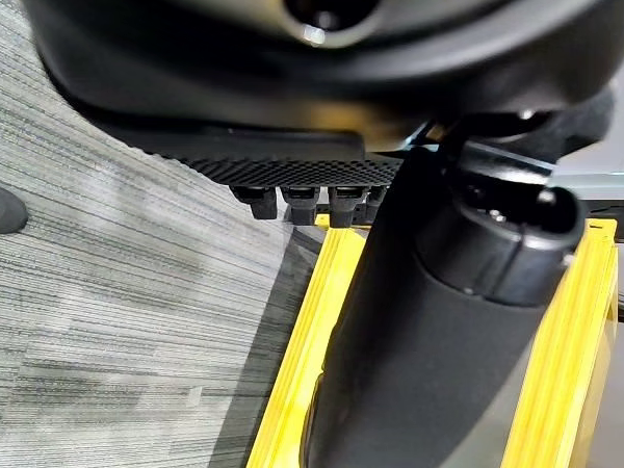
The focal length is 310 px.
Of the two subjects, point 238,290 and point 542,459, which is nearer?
point 542,459

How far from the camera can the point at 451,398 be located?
70 mm

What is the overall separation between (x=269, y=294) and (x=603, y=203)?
0.63m

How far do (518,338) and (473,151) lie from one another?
1.54 inches

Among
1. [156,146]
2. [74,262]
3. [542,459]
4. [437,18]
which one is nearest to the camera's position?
[437,18]

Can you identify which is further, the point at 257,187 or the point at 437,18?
the point at 257,187

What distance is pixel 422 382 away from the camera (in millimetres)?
69

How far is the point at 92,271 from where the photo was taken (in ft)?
1.76

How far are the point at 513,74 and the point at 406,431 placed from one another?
0.261 ft

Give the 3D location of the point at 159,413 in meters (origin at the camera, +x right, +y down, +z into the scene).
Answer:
(-0.306, 0.361, 0.634)

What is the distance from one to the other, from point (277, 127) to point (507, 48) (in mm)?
36

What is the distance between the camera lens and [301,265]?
81.4 centimetres

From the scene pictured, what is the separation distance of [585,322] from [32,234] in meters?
0.73

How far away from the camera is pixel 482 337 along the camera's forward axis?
62mm

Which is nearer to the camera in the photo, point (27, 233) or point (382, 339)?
point (382, 339)

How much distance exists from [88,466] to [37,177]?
507 millimetres

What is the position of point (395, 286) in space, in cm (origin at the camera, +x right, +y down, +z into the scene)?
(1.8, 1.1, 6.5)

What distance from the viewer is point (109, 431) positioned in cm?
57.9

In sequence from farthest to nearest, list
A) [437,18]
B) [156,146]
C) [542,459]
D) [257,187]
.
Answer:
1. [542,459]
2. [257,187]
3. [156,146]
4. [437,18]

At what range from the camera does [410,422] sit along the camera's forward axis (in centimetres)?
7.5

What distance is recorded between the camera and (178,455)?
665mm

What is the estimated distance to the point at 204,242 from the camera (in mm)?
648

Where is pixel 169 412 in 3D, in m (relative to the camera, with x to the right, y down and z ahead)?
(-0.292, 0.366, 0.644)
